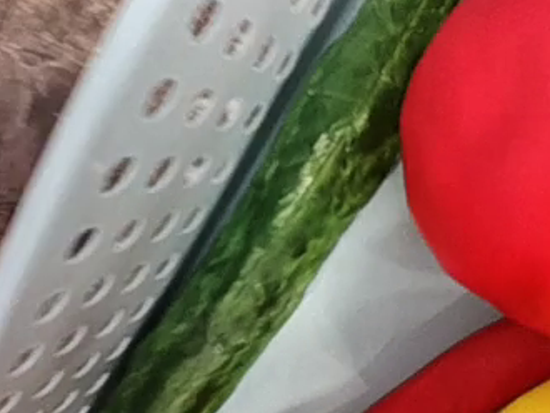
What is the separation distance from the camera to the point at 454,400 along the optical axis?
0.431ft

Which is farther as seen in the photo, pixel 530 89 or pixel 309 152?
pixel 309 152

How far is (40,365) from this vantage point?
10.9cm

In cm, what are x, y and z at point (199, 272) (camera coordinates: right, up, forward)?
(-1.8, -1.6, 13.9)

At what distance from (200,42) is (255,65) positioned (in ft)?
0.09

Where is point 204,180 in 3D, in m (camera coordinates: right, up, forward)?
(-0.016, 0.006, 0.128)

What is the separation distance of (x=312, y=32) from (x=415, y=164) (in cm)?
4.8

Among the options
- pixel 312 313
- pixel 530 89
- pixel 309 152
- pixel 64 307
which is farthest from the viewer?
pixel 312 313

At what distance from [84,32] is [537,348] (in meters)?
0.16

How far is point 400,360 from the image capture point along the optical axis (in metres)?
0.15

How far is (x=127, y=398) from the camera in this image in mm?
146

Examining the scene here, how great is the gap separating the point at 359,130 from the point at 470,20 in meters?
0.04

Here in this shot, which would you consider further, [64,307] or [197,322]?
[197,322]

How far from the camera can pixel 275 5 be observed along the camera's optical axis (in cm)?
10.7

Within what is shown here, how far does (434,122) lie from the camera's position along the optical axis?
9.6 centimetres

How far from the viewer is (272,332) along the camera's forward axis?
0.474 feet

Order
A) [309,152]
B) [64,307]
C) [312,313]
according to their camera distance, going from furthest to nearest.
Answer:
[312,313]
[309,152]
[64,307]

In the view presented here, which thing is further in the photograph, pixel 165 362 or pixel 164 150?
pixel 165 362

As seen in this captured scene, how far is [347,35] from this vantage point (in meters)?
0.13

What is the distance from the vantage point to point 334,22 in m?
0.14

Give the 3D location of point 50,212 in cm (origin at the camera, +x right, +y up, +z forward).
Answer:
(-3.4, -0.1, 8.2)

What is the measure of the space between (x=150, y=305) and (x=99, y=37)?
86 mm
